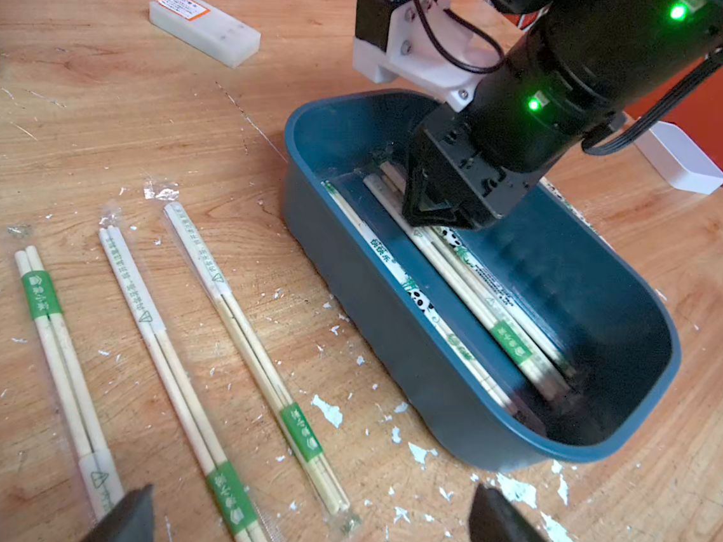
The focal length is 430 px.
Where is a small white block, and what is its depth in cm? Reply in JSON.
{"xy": [197, 22], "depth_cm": 39.9}
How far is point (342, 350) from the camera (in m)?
0.255
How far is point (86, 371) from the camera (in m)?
0.210
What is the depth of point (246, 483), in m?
0.199
